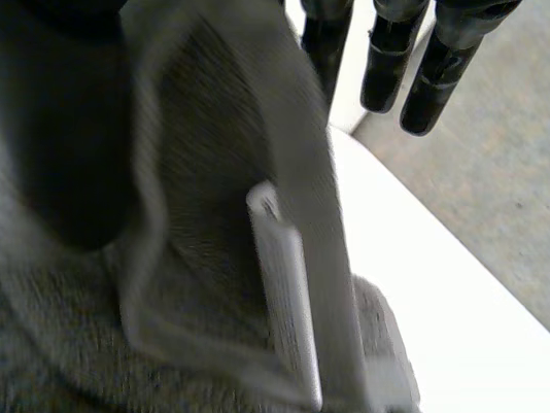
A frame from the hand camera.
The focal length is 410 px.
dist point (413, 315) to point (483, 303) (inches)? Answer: approx 6.9 in
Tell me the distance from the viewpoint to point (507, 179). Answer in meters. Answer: The camera is 0.642 m from point (507, 179).
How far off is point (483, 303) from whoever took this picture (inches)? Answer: It's 19.7 in away.
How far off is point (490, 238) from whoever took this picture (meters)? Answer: 0.642 m from the camera.
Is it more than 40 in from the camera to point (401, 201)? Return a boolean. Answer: False
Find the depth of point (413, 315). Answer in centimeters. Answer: 37.9 cm from the camera.
